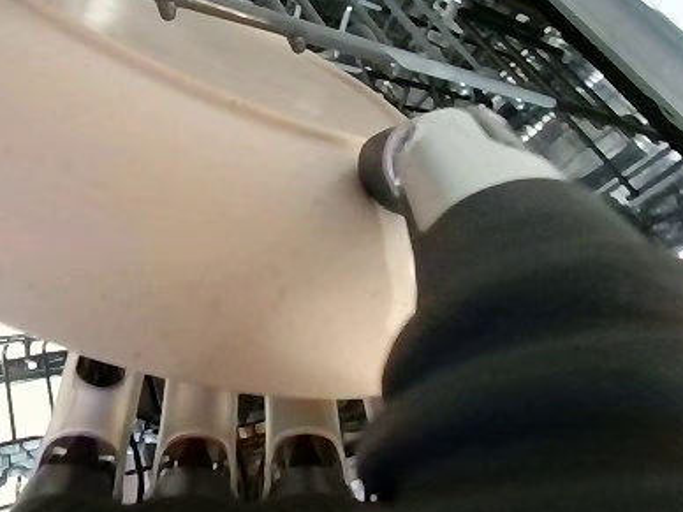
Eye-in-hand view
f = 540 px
[request] Is the plate at (43, 183) less than 20 centimetres from the camera?
[reply] yes
[request] Tell me the depth offset from pixel (511, 194) to pixel (271, 189). Reply in plain English.
[reply] 2.9 centimetres farther.
[request] Estimate the distance that separates pixel (227, 222) and the plate at (43, 183). Reply in plain English.
[reply] Just about 3.0 centimetres.
[request] Could you work out the distance between pixel (407, 465) and pixel (271, 189)? Reply in plain English.
[reply] Roughly 5.2 centimetres.
[request] What's the distance from my viewpoint to pixel (407, 465)? Reply in plain English.
[reply] 5.5 centimetres from the camera.
[request] How far off is pixel (196, 256) from whoever took this picture? Reply in plain English.
[reply] Roughly 8.6 centimetres.
[request] I need to know which of pixel (11, 275) and pixel (638, 248) is farther from the camera. Reply in plain English.
[reply] I'd go with pixel (11, 275).
